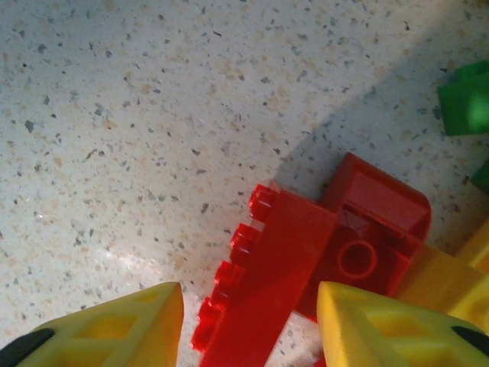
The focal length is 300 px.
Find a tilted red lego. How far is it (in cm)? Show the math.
Position in the image: (267, 253)
Edges: (219, 267), (297, 303)
Apparent size = sqrt((297 - 219)**2 + (303 - 267)**2) = 86 px
Real size ~ 2.6 cm
Distance = focal length * real size / apparent size = 300 * 2.6 / 86 = 9.1 cm
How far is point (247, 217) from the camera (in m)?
0.118
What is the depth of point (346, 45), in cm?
11.1
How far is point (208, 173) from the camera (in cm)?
11.6
